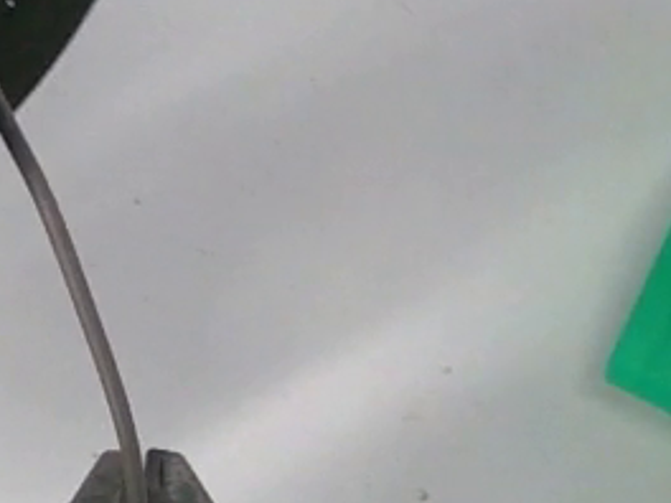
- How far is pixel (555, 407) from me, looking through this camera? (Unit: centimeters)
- 30.7 cm
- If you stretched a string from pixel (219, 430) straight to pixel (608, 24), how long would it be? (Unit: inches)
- 7.3 in
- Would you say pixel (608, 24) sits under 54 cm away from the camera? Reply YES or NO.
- YES
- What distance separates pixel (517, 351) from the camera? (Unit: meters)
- 0.317 m
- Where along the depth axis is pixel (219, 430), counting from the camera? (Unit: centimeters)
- 31.2 cm
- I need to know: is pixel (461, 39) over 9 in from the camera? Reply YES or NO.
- YES
